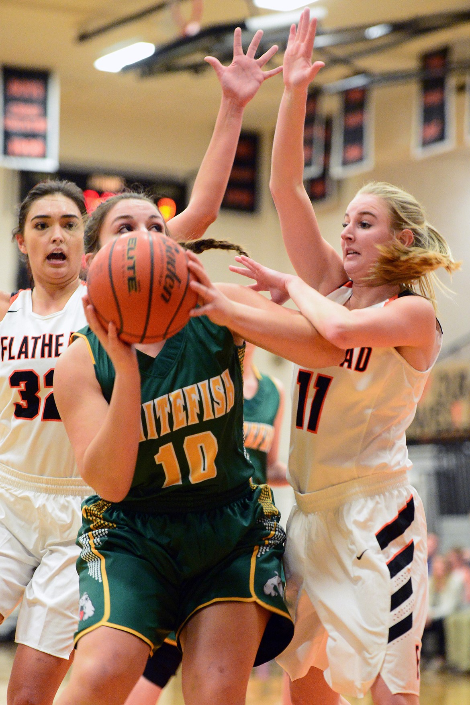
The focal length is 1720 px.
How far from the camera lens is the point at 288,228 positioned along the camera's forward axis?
6406 mm

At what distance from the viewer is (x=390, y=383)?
230 inches

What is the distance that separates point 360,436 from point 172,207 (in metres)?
17.5

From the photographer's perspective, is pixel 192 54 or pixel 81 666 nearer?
pixel 81 666

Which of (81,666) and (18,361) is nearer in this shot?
(81,666)

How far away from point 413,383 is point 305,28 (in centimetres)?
151

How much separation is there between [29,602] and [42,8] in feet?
40.2

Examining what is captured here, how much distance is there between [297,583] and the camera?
5.97 meters

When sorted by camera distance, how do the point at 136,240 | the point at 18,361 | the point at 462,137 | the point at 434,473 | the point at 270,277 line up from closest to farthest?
the point at 136,240 < the point at 270,277 < the point at 18,361 < the point at 434,473 < the point at 462,137

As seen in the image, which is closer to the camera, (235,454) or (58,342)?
(235,454)

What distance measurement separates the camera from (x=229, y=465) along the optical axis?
219 inches

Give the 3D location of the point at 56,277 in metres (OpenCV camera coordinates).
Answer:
(-0.76, -0.32, 7.36)

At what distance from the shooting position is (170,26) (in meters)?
18.3

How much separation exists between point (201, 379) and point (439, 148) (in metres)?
12.6

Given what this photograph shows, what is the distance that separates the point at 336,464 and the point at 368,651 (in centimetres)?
71

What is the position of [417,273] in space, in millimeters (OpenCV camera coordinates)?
(641, -276, 6031)

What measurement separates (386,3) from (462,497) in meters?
5.12

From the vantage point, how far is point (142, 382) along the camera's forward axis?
214 inches

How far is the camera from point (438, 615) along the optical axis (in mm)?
15289

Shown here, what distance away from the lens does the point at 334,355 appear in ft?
18.1

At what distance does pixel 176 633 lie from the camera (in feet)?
18.0

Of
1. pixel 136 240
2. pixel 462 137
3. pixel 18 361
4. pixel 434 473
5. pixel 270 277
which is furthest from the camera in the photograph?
pixel 462 137

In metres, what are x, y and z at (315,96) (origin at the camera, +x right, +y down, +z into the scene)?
(0.97, -3.07, 20.58)
